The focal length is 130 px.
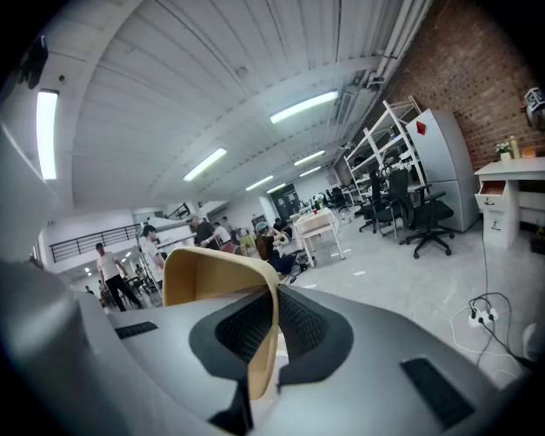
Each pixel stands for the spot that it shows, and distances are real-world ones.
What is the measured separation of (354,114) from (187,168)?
13.316 feet

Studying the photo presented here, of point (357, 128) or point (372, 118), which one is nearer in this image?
point (372, 118)

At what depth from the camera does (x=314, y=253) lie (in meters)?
2.474

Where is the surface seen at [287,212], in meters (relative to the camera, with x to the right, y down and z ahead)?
(0.576, -0.220, 5.089)

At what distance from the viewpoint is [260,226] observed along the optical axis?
2.158m

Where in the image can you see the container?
[216, 275]

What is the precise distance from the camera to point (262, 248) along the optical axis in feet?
6.751

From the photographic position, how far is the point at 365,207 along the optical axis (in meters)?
2.174

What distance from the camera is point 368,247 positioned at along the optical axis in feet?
5.625

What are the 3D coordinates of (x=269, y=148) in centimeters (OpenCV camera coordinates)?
(-8.0, -194.5, 341.6)

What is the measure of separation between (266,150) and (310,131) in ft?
4.305

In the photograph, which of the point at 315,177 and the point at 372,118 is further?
the point at 315,177

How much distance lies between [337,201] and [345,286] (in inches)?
165.60

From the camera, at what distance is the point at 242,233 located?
5.178 meters

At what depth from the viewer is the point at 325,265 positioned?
184.8cm

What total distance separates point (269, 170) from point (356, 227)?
12.089 ft

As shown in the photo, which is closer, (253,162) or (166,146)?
(166,146)

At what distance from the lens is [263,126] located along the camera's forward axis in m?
2.447
